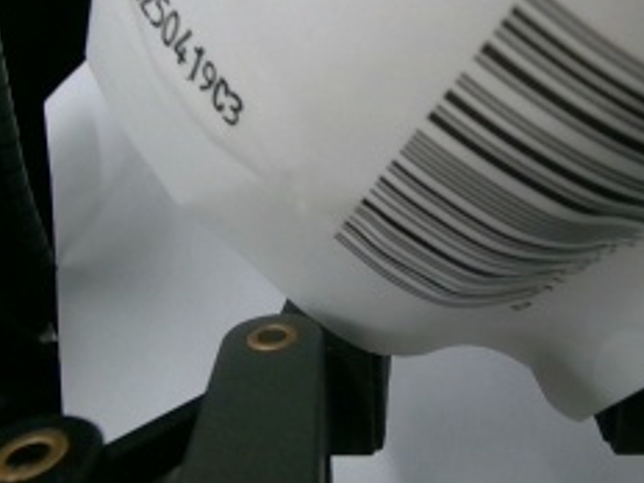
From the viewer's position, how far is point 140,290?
0.236 meters

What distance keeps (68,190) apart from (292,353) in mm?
285

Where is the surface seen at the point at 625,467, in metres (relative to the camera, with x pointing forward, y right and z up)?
(0.104, 0.055, -0.041)

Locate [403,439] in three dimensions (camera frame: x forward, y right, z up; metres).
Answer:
(0.136, 0.019, -0.044)

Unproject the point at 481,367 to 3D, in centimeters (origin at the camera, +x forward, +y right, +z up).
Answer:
(13.2, 3.6, -2.8)

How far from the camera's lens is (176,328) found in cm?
21.0

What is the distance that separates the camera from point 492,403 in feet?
0.413

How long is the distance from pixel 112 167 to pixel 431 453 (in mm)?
230

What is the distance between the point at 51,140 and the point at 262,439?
1.195 feet

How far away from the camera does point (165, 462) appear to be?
7.1 cm

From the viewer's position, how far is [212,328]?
0.199m

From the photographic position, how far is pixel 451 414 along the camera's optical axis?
13.1 cm

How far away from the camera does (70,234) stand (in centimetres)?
29.9

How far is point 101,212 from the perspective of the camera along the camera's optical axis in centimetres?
28.9

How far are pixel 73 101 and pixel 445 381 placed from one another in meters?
0.334

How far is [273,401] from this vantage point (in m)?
0.066
